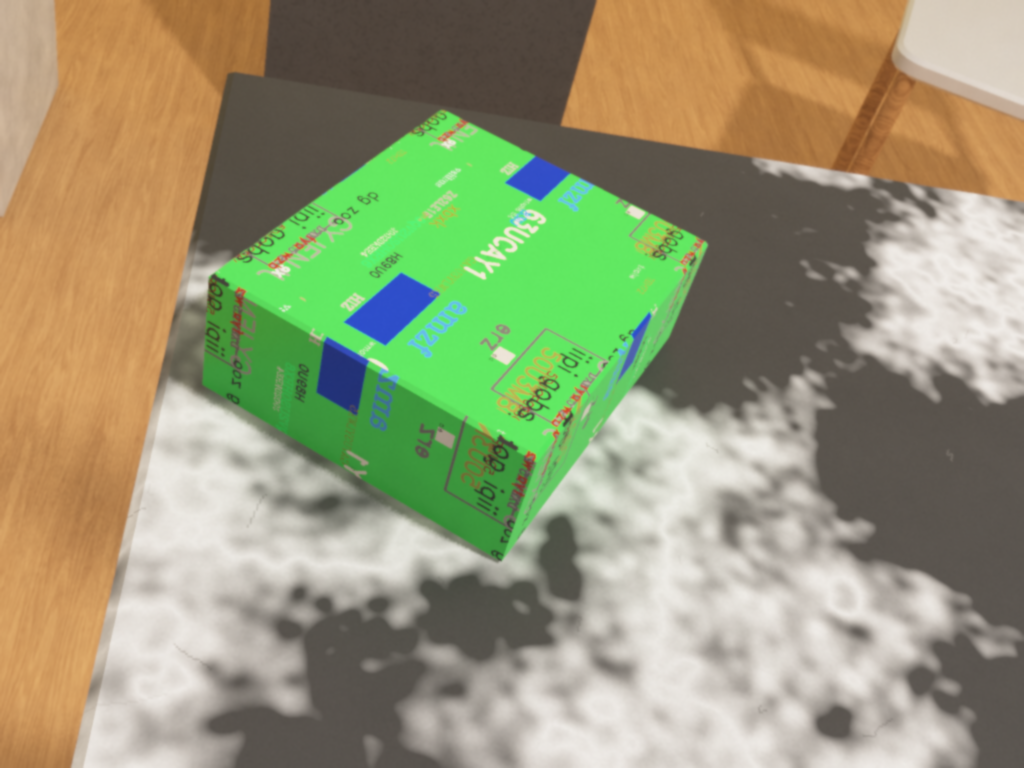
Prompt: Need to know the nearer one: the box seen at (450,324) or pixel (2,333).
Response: box seen at (450,324)

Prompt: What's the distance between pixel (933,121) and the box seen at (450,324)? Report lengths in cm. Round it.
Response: 250

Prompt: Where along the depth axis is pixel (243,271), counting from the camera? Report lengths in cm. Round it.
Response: 21

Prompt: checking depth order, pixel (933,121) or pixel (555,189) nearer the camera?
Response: pixel (555,189)

